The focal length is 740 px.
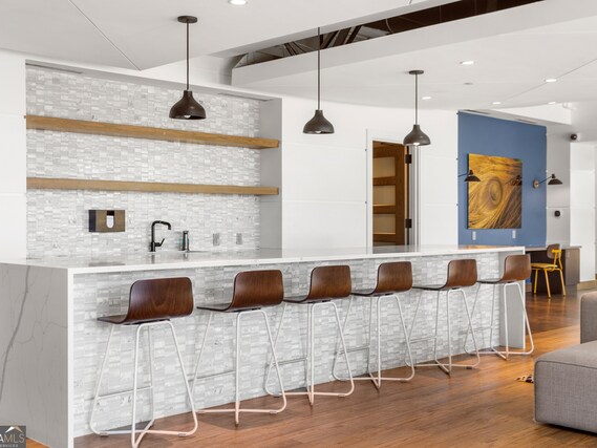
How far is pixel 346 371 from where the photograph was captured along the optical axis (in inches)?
225

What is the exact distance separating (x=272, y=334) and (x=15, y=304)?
5.77 ft

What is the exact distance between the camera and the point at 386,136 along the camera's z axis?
8536 millimetres

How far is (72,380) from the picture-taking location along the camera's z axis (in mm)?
3881

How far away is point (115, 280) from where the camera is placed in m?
4.32

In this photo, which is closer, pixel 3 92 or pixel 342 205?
pixel 3 92

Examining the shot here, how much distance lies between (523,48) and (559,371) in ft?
8.22

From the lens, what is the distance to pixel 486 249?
6.72 meters

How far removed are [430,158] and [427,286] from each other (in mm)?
3225

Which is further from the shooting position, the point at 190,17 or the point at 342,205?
the point at 342,205

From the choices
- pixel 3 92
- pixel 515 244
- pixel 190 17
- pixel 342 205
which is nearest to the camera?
pixel 190 17

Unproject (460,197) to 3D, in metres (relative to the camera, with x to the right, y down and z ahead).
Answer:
(2.22, -0.36, 10.12)

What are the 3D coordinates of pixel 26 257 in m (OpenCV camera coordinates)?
(-2.22, 0.27, 5.99)

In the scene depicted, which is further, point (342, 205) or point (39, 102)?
point (342, 205)

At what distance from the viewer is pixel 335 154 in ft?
26.6

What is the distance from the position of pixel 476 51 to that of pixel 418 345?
2.46 meters

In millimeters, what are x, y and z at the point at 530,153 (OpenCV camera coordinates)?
(3645, -1105, 11596)

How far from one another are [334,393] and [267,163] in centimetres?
328

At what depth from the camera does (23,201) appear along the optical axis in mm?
5806

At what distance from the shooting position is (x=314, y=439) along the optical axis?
4.09 m

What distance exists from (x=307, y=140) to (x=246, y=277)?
365cm

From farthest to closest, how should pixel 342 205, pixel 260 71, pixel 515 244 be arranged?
1. pixel 515 244
2. pixel 342 205
3. pixel 260 71

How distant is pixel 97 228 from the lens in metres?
6.37
